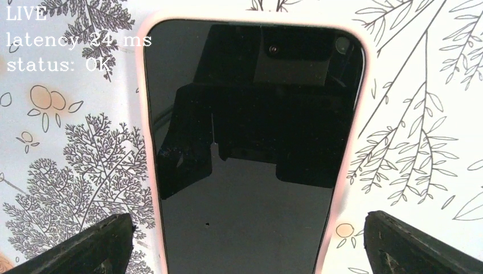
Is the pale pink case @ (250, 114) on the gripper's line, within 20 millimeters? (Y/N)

N

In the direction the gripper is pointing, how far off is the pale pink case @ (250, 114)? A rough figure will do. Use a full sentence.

Depth-wise, along the approach, the pale pink case @ (250, 114) lies in front of the fingers by 15 millimeters.

